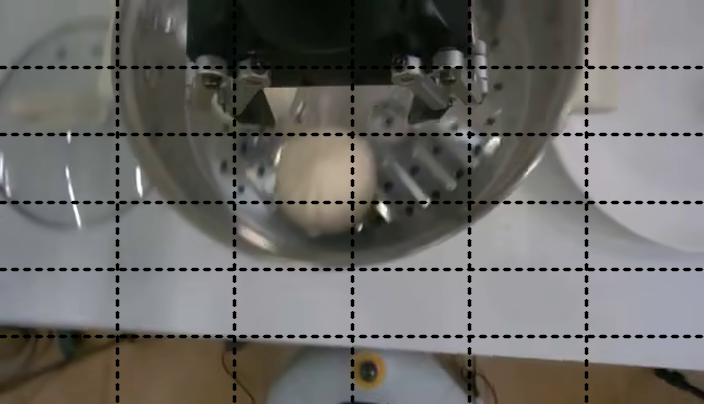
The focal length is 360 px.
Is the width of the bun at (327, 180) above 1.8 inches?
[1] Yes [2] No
1

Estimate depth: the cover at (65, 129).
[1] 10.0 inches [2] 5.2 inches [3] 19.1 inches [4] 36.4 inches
3

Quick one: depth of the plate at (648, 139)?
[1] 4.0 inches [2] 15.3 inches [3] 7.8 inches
2

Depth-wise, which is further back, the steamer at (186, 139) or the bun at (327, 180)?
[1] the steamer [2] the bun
1

